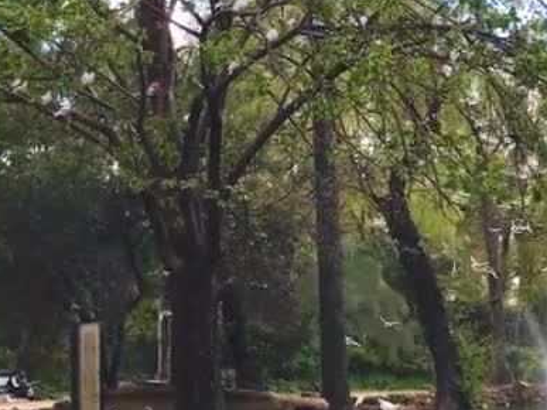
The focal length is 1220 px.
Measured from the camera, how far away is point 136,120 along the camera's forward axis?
1387 cm

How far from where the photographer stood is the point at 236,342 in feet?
69.2

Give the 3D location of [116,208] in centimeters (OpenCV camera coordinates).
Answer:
(-259, 6, 2025)

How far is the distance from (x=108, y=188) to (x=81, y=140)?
141 centimetres

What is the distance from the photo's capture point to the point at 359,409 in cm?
2364

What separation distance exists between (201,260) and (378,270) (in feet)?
52.4

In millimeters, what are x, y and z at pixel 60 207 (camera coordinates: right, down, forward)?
(-3399, 34, 19535)

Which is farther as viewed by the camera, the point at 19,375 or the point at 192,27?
the point at 19,375

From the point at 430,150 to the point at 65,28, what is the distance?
387 centimetres

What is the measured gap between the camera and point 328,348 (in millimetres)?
18941

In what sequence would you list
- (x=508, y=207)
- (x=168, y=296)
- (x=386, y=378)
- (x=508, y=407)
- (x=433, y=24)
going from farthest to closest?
1. (x=386, y=378)
2. (x=508, y=407)
3. (x=168, y=296)
4. (x=508, y=207)
5. (x=433, y=24)

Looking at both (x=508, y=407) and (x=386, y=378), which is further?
(x=386, y=378)

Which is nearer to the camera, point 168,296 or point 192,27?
point 192,27

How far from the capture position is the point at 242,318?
832 inches

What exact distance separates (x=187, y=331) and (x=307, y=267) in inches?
320

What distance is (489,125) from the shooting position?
1274cm

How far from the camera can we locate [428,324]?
20.5 metres

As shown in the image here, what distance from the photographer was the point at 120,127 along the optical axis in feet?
48.2

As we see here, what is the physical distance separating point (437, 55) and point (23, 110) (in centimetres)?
759

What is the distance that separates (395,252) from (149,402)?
5856mm

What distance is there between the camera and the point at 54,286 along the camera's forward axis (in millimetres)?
20307

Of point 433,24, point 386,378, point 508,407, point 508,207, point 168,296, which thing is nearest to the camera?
point 433,24

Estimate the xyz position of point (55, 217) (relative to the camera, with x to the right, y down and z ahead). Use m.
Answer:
(-3.48, 0.19, 19.63)
